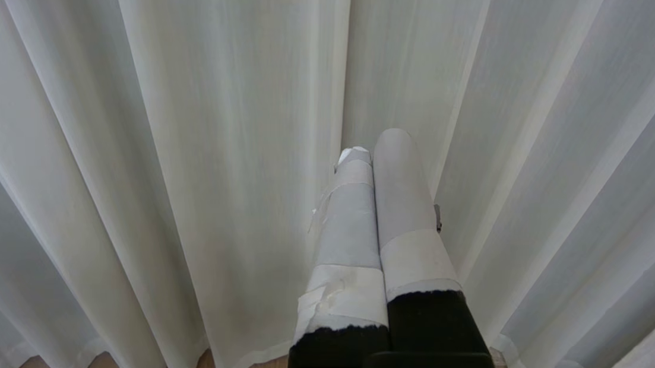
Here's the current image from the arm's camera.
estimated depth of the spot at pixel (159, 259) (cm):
77.2
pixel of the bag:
not visible
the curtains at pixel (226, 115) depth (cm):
57.4
